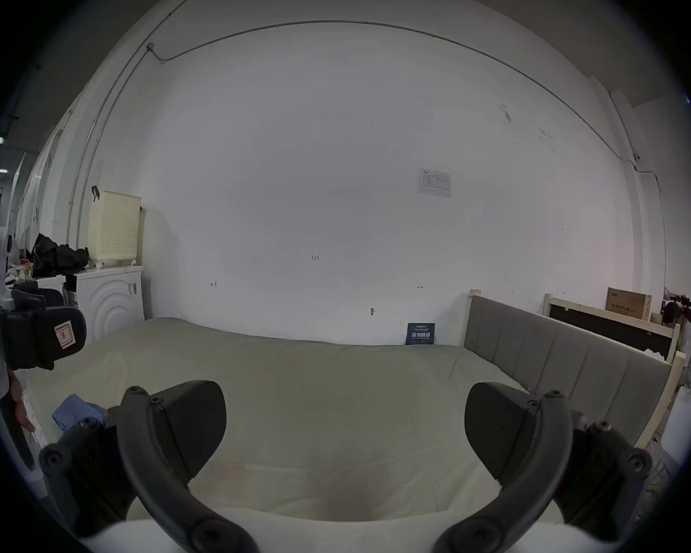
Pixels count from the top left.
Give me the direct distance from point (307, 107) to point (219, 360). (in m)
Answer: ~1.502 m
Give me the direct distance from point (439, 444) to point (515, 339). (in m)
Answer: ~0.569 m
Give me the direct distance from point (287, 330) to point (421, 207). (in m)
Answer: ~1.057 m
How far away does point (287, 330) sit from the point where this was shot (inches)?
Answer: ~47.2 in
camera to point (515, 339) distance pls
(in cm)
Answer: ~69.3 cm
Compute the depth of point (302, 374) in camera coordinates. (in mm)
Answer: ~789 mm
